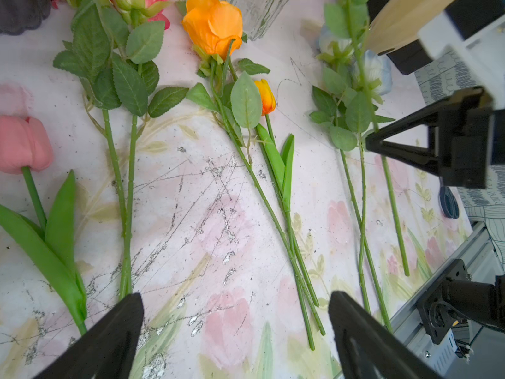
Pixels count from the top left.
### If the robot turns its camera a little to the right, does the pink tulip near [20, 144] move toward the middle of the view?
no

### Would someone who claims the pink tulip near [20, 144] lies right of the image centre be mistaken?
yes

